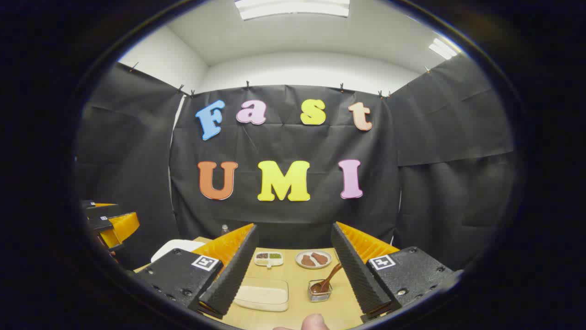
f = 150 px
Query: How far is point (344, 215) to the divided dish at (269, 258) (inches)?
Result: 24.2 inches
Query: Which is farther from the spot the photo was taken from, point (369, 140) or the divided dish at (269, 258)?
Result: point (369, 140)
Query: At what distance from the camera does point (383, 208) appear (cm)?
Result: 96.5 centimeters
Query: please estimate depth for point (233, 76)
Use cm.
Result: 130.8 centimeters
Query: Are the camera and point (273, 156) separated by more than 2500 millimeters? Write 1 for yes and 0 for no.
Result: 0
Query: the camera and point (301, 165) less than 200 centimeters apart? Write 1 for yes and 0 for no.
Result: 1
